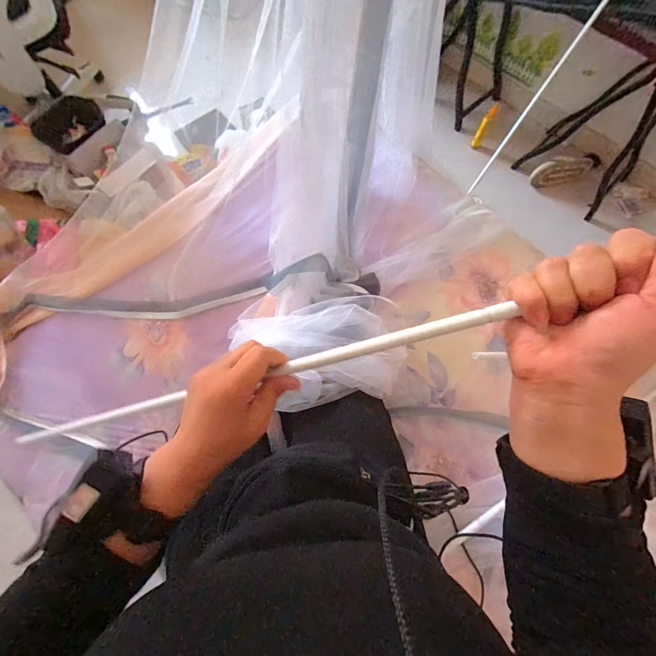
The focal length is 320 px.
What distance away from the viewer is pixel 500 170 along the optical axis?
1.509 meters

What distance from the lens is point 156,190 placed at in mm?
1354

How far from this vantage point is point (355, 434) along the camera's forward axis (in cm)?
60.5

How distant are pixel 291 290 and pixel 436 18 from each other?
2.354 feet

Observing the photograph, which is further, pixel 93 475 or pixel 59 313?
pixel 59 313

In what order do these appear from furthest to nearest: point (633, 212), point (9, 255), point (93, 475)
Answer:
point (633, 212)
point (9, 255)
point (93, 475)

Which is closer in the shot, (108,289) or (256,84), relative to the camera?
(256,84)

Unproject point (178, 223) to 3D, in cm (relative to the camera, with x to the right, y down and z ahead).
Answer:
(-41.1, -28.6, 87.4)

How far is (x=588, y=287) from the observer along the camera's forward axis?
0.190 metres

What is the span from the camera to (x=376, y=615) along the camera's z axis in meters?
0.329

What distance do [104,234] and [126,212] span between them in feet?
1.181

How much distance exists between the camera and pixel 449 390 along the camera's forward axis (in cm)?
76.8

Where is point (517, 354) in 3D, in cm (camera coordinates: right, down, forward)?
(13.0, 1.8, 21.8)

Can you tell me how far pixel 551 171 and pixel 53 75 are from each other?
2198mm

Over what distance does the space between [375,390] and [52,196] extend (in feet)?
5.346

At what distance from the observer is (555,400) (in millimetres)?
208

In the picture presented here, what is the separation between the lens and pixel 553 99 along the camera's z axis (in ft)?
4.849

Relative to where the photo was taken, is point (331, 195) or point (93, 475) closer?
point (93, 475)

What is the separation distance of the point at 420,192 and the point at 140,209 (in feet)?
3.647

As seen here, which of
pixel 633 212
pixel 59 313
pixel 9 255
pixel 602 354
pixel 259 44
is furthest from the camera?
pixel 633 212

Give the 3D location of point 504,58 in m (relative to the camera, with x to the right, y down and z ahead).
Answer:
(0.856, -1.306, 1.544)

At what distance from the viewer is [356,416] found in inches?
24.65

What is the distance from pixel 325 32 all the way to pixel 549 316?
0.677 m
